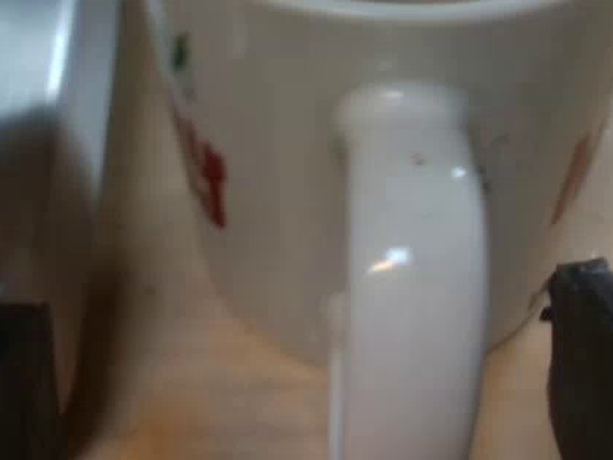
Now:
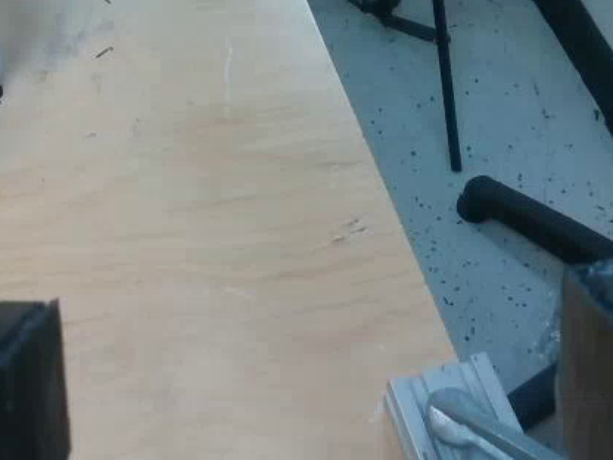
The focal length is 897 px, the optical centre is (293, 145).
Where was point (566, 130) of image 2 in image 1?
out of view
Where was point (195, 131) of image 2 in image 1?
out of view
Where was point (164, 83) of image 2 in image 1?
out of view
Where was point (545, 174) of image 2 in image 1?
out of view
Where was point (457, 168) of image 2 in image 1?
out of view
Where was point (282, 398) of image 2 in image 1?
out of view
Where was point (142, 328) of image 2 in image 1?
out of view
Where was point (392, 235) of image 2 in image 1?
out of view
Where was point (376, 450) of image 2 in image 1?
out of view
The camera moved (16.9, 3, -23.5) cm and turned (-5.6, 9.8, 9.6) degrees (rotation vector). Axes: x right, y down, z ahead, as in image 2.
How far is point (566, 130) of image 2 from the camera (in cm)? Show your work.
In image 1: out of view, so can't triangulate
Depth by eye ≈ 136.6 cm
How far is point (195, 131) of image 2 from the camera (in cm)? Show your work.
In image 1: out of view, so can't triangulate
Depth by eye ≈ 42.8 cm
